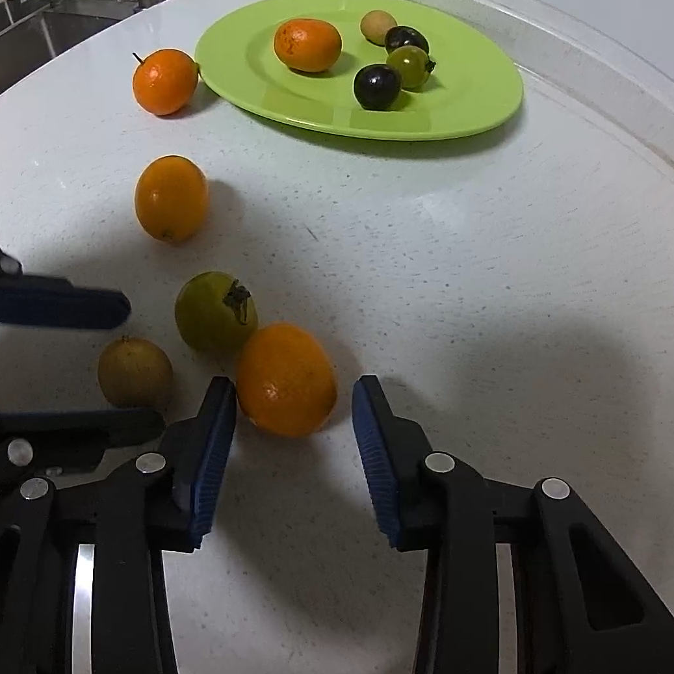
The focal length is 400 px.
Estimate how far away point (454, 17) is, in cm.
26.5
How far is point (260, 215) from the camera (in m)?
0.173
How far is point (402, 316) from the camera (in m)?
0.147
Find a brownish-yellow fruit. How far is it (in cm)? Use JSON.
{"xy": [136, 372], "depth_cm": 11.4}
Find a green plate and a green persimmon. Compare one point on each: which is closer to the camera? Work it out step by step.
Green plate: pixel (470, 119), depth: about 18.6 cm
Green persimmon: pixel (215, 312), depth: about 12.4 cm
Comparison: 12.4 < 18.6
Closer to the camera: green persimmon
